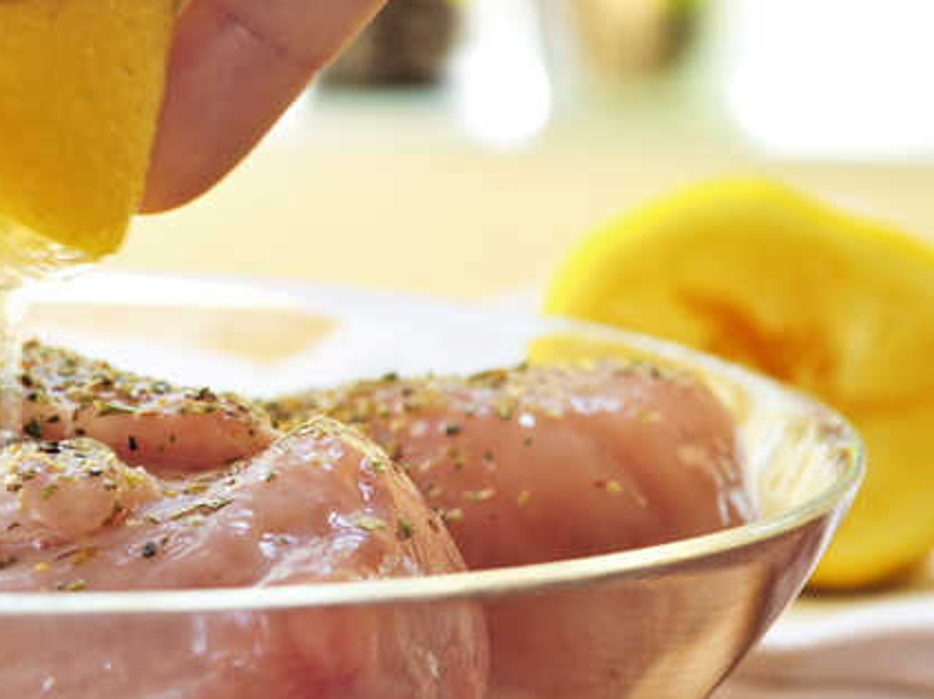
Question: Checking: how far is the raw chicken breast at pixel (549,512) from my camera right now, in cm? Tell me briefly.
Answer: Estimated at 41.5 centimetres.

Question: Checking: how far is the lemon juice drip at pixel (9,350) from my camera right now, in cm? Tell me briefly.
Answer: Estimated at 40.5 centimetres.

Question: Checking: how far is the spot at (789,414) from my camera right now, in cm? Tell me briefly.
Answer: Estimated at 44.3 centimetres.

Question: Checking: how far is the spot at (32,551) from my camera right now, in cm? Tell me briefly.
Answer: Estimated at 35.4 centimetres.

Question: Checking: how far is the spot at (873,259) from my camera right now, in cm? Tell me briefly.
Answer: Estimated at 50.8 centimetres.

Question: Checking: how far is the spot at (113,317) from my camera right now, in cm? Tell me briefly.
Answer: Estimated at 54.3 centimetres.

